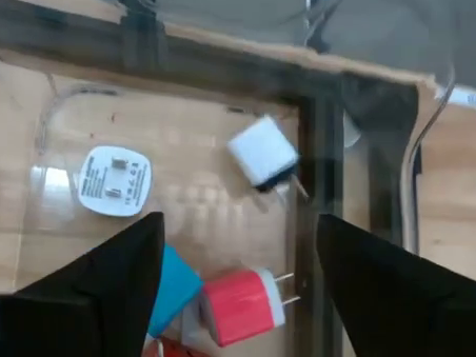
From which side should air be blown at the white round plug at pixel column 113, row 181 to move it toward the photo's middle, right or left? left
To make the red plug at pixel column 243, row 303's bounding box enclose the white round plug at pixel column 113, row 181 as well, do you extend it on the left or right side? left
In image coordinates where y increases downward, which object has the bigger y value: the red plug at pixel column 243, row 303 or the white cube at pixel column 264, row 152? the red plug
